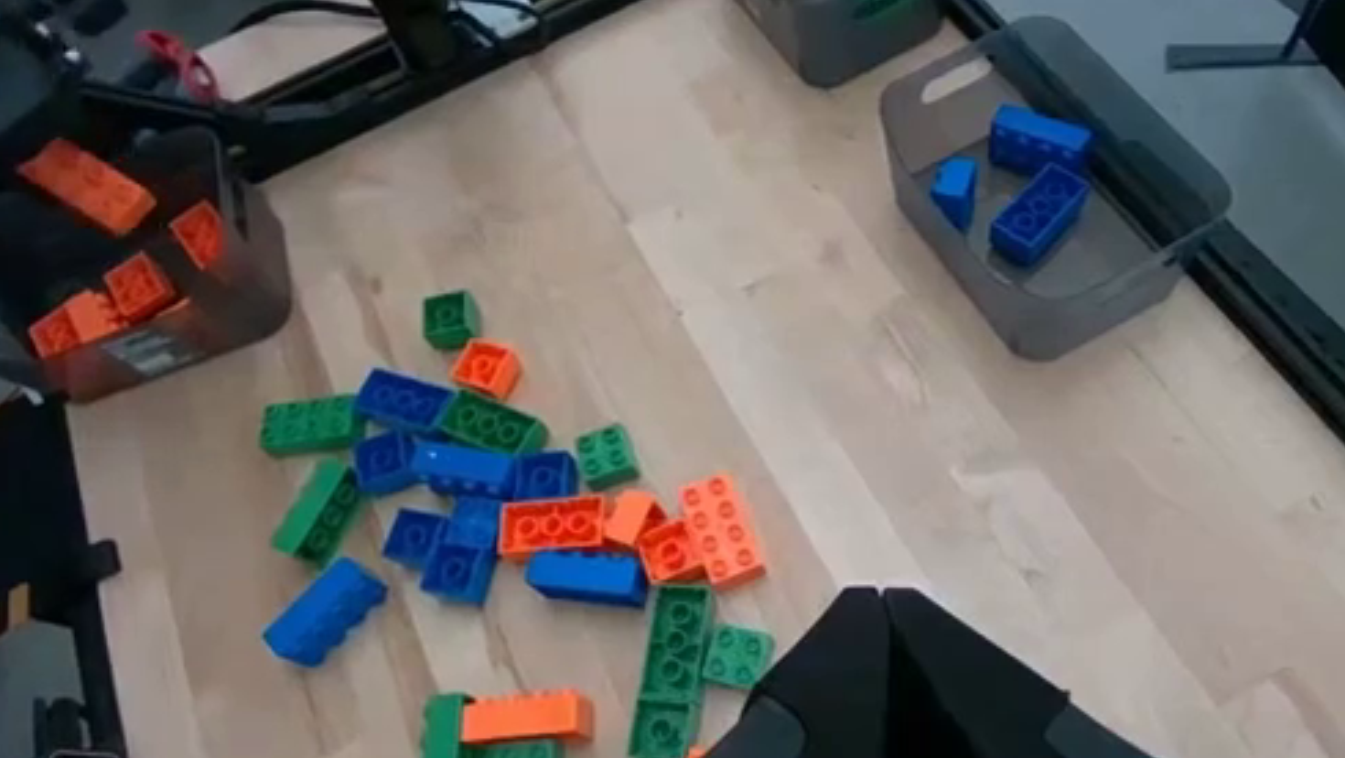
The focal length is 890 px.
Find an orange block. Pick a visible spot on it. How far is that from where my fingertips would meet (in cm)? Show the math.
Where the fingertips would meet: at (890, 614), depth ≈ 10.9 cm
Orange block: at (539, 715), depth ≈ 47.9 cm
Ahead = object depth - fingertip depth = 47.9 - 10.9 = 37.0 cm
Right of the fingertips ≈ -15.3 cm
Down from the fingertips ≈ 11.8 cm
Distance = √(ahead² + right² + down²) = √(37.0² + (-15.3)² + 11.8²) = 41.7 cm
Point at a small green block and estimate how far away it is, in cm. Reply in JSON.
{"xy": [448, 308], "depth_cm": 60.7}
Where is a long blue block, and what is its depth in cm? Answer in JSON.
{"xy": [344, 594], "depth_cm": 52.3}
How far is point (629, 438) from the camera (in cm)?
57.4
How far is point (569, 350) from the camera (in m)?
0.61
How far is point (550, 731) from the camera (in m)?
0.48
